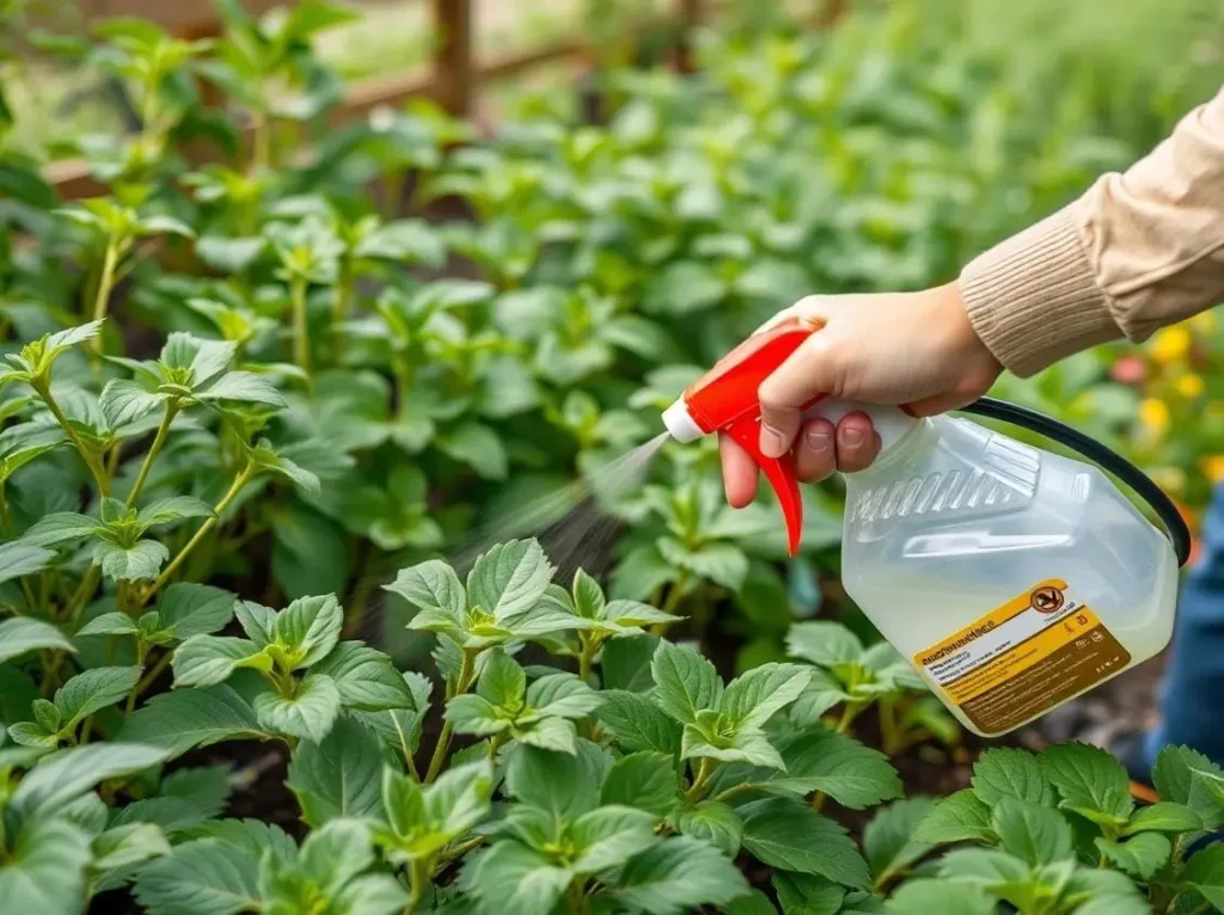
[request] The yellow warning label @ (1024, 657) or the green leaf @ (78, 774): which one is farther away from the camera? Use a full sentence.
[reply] Between the yellow warning label @ (1024, 657) and the green leaf @ (78, 774), the one lying at greater depth is the yellow warning label.
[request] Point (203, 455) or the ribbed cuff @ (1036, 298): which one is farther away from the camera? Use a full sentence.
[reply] Between point (203, 455) and the ribbed cuff @ (1036, 298), the one lying at greater depth is point (203, 455).
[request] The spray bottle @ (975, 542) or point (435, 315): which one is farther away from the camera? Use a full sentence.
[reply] Between the spray bottle @ (975, 542) and point (435, 315), the one lying at greater depth is point (435, 315).
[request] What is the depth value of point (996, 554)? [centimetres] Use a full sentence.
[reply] From the viewpoint of this photo, point (996, 554) is 101.5 centimetres away.
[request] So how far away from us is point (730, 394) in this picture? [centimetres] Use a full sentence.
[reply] Point (730, 394) lies at roughly 101.0 centimetres from the camera.
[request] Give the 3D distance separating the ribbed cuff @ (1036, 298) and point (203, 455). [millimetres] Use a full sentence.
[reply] The distance of the ribbed cuff @ (1036, 298) from point (203, 455) is about 518 millimetres.
